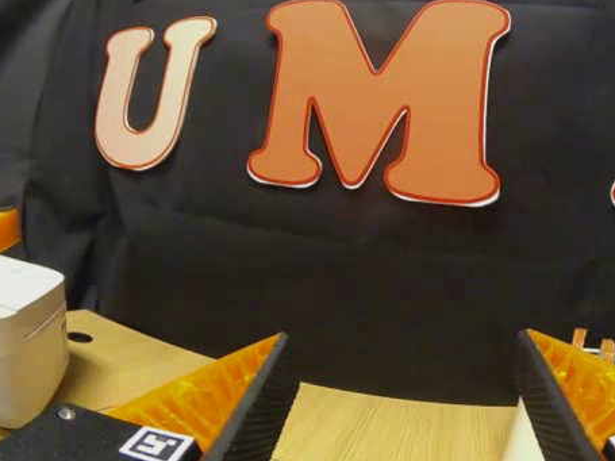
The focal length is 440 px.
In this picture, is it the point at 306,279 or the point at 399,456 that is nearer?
the point at 399,456

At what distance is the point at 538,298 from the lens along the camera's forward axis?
510 millimetres

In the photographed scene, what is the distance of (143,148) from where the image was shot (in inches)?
28.38

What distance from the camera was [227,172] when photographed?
652 millimetres

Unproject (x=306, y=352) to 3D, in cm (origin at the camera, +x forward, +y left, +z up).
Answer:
(67.1, 1.0, -22.1)

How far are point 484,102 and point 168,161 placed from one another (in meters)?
0.511

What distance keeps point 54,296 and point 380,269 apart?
45.2cm

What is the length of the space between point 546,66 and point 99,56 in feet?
2.821

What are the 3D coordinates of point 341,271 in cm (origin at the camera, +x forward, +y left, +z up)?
(60.9, -4.6, -6.5)

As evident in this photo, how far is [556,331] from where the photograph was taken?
512mm

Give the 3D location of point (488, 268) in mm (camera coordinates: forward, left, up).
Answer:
(527, -230, -63)

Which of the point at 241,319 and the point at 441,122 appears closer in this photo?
the point at 441,122

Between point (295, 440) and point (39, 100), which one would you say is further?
point (39, 100)

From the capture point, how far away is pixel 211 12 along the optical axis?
64.5 cm

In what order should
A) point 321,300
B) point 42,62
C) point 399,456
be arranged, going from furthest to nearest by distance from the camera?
1. point 42,62
2. point 321,300
3. point 399,456

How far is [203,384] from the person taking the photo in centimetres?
12.6

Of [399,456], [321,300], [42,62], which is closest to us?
[399,456]

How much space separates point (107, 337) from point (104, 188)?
33.3 centimetres

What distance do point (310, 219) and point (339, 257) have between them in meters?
0.072

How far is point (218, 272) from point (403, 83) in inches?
17.16

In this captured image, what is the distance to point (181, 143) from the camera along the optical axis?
685 millimetres

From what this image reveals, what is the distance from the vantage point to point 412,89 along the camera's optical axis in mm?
512

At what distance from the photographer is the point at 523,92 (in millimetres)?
460
